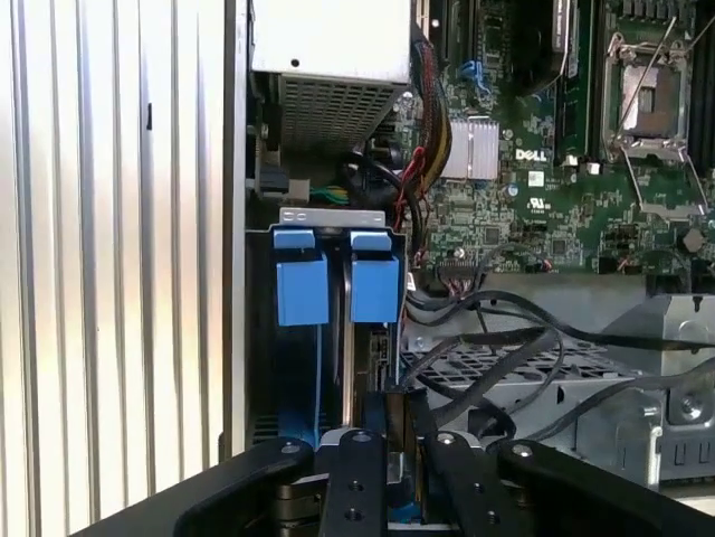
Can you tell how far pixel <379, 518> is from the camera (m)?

Approximately 0.074 metres

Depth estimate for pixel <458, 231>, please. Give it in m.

Approximately 0.337 metres

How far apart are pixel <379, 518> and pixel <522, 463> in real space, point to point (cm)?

Approximately 3.7 centimetres

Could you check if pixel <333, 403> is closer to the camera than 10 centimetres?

No

